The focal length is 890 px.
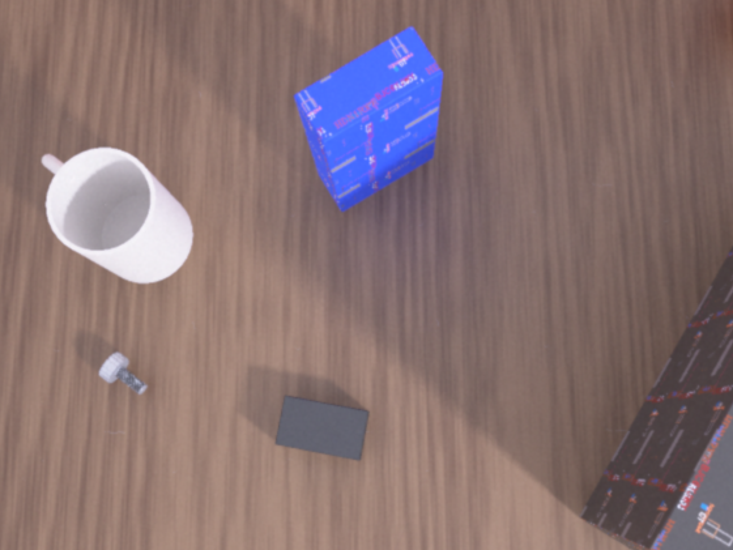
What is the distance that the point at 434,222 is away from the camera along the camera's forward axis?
0.739 m

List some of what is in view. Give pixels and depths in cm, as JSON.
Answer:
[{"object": "bolt", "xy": [119, 372], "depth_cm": 71.0}, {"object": "box", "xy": [373, 118], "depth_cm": 57.8}]

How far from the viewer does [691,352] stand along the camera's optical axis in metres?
0.654

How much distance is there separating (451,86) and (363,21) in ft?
0.317

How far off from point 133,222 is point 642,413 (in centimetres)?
43.9

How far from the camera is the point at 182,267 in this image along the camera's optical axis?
0.741 m

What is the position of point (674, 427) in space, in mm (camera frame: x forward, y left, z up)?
(583, -201, -100)

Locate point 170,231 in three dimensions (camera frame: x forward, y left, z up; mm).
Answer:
(680, 150, 33)

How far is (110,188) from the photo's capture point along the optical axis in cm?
71.5

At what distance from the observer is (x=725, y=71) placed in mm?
753

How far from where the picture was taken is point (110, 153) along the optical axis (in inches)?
25.32

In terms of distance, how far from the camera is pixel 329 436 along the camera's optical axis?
2.248 ft

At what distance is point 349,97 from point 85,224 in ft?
0.857

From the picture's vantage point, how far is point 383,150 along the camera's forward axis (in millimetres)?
654

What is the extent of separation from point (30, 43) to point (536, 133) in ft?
1.470
